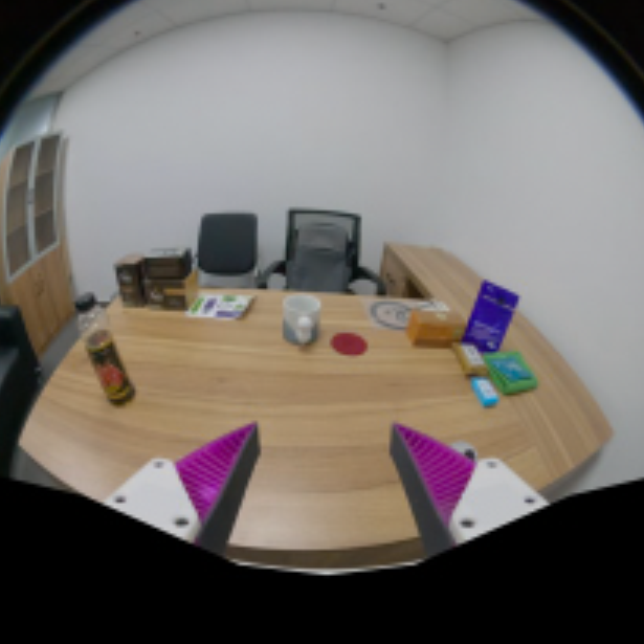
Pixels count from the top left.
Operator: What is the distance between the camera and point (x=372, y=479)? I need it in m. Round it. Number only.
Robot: 0.38
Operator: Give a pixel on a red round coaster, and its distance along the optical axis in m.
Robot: (x=350, y=343), 0.68 m
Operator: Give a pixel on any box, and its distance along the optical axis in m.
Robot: (x=155, y=281), 0.67 m
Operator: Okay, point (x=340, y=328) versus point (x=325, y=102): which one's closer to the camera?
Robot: point (x=340, y=328)
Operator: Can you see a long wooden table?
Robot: Yes.
